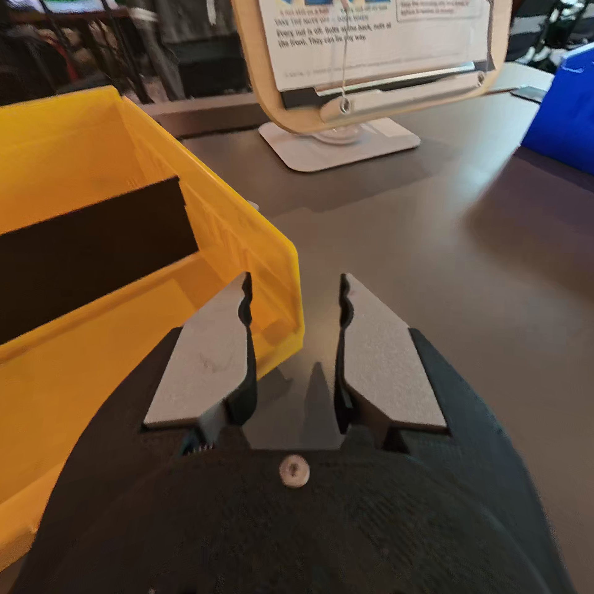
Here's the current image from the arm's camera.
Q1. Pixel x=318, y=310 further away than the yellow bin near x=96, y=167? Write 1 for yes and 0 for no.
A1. 0

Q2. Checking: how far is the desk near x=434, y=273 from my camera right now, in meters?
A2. Roughly 0.241 m.

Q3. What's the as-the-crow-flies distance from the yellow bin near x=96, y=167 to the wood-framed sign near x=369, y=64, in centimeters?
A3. About 30.2 cm, straight-line.

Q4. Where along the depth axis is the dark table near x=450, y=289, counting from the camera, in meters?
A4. Depth: 0.230 m.

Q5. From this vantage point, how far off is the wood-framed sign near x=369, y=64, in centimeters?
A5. Its depth is about 25.2 cm.

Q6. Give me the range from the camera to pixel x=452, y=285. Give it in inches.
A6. Looks like 9.1 in.

